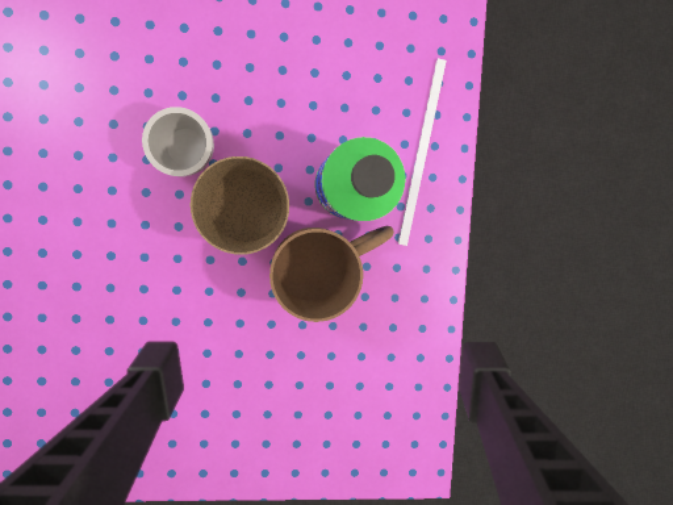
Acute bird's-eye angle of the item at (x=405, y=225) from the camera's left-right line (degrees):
78
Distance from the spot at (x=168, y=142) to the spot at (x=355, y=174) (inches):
8.2
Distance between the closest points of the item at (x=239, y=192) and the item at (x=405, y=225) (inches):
4.6
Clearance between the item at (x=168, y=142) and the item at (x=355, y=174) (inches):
3.7
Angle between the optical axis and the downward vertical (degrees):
8
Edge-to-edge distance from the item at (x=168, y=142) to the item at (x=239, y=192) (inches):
0.4
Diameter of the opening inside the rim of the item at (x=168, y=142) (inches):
1.9
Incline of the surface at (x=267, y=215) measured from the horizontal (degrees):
0
